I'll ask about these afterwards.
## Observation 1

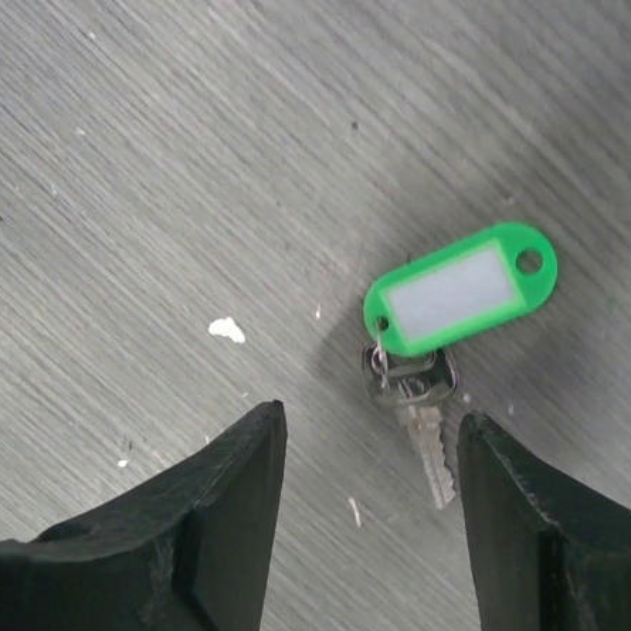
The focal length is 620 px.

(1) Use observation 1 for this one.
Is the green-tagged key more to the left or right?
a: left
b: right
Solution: b
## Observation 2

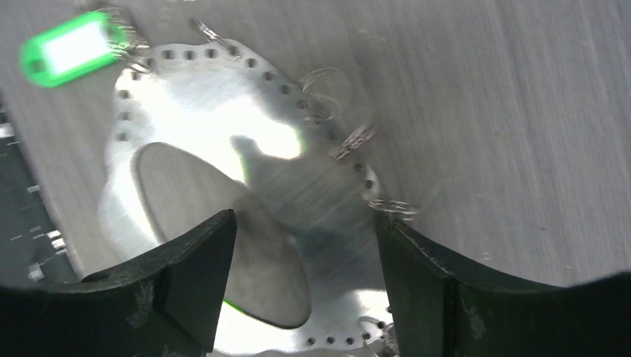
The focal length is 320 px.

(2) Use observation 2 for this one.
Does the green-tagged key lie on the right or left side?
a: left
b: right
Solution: a
